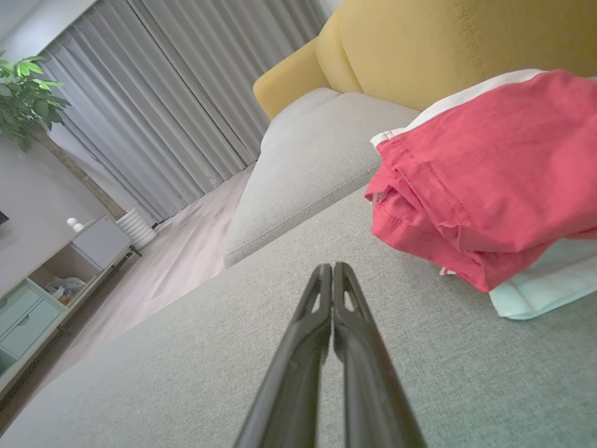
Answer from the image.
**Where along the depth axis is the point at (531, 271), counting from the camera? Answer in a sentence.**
The distance from the camera to the point at (531, 271) is 15.8cm.

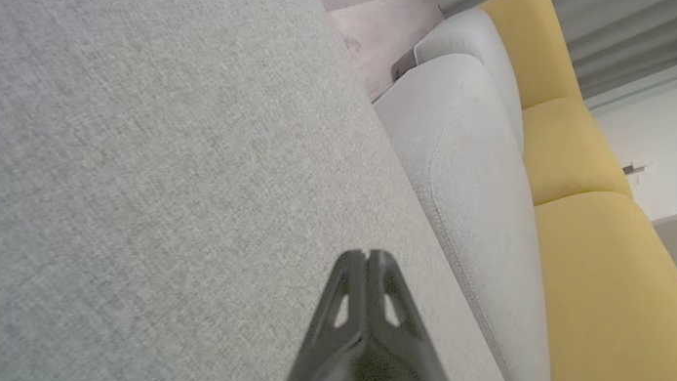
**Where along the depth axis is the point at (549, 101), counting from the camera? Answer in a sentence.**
The distance from the camera to the point at (549, 101) is 260.6cm.

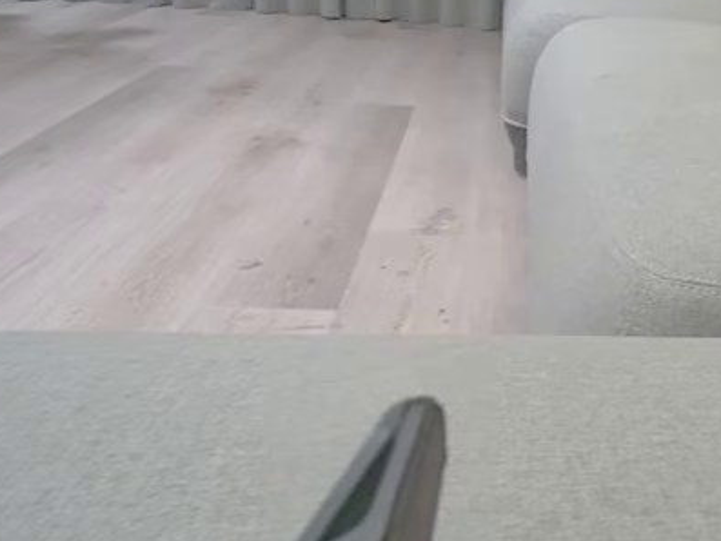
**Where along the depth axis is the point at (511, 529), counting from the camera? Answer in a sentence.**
The distance from the camera to the point at (511, 529) is 25.7cm.

